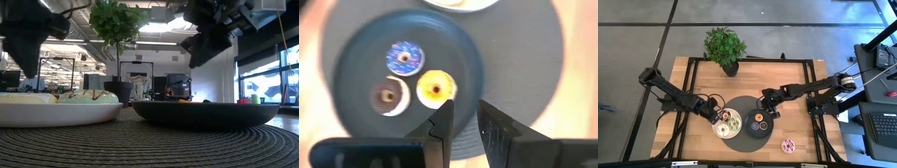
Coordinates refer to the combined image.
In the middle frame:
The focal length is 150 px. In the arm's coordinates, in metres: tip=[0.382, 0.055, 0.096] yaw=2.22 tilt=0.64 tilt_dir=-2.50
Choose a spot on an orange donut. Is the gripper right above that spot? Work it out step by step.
Orange donut: at (435, 89)
Spot straight below the gripper: (456, 117)
Gap right in the image ≈ -0.027 m
Gap up in the image ≈ 0.034 m
Image right, in the arm's axes = (cos(yaw), sin(yaw)) = (cos(2.22), sin(2.22)) = (-0.605, 0.797)
Image up, in the arm's axes = (-sin(yaw), cos(yaw)) = (-0.797, -0.605)
Move = gap right × image right + gap up × image up = -0.027 × (-0.605, 0.797) + 0.034 × (-0.797, -0.605) = (-0.011, -0.042) m
Target = tip + move = (0.382, 0.055) + (-0.011, -0.042) = (0.371, 0.013) m
Distance to move = √((-0.011)² + (-0.042)²) = 0.043 m
Lined up (within 0.02 m)? 0.043 ≥ 0.02, so no
